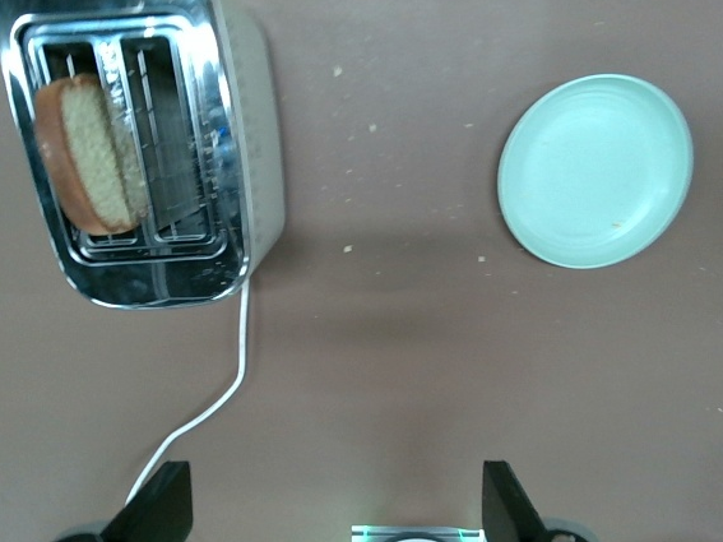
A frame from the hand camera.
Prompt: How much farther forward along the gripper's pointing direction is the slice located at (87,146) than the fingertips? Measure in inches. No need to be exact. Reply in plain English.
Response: The gripper's remaining advance to be level with the slice located at (87,146) is 7 in.

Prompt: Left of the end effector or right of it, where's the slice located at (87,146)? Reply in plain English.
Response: In this image, the slice located at (87,146) sits on the gripper's left.

